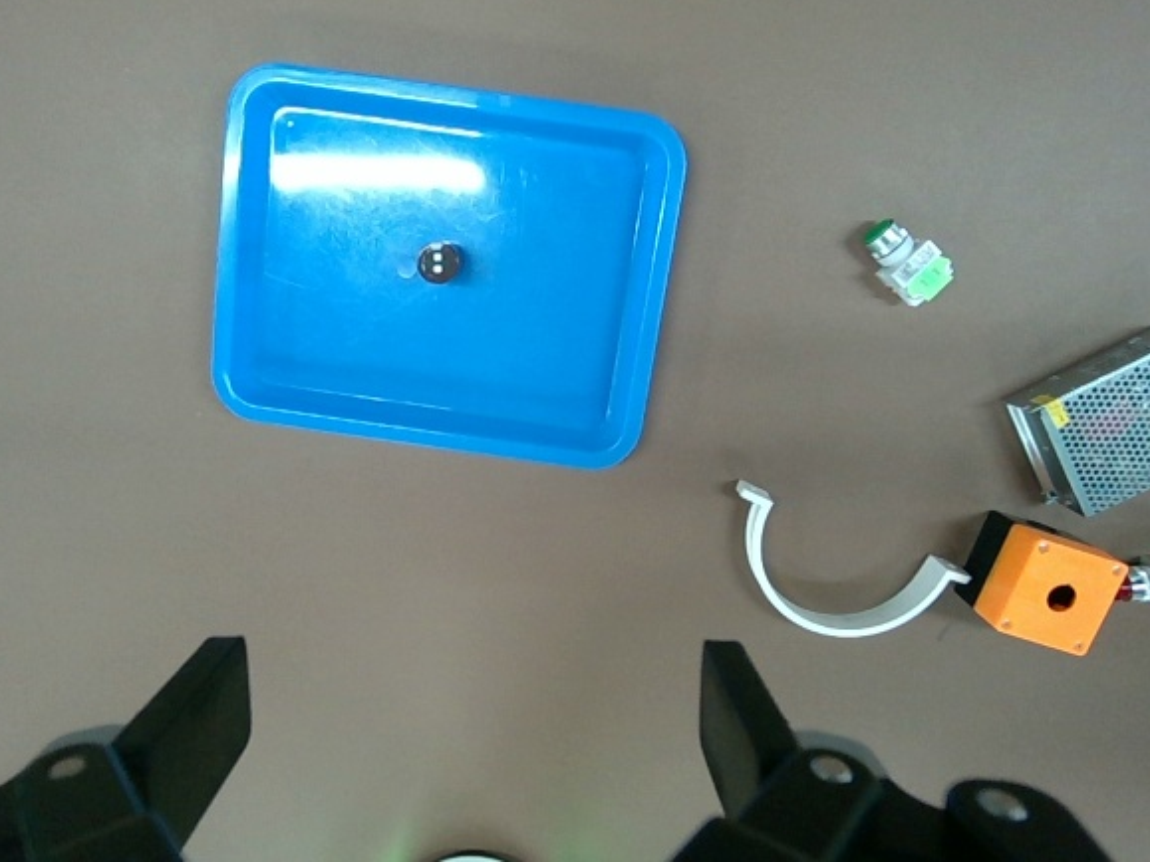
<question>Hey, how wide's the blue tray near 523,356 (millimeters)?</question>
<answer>about 332 mm</answer>
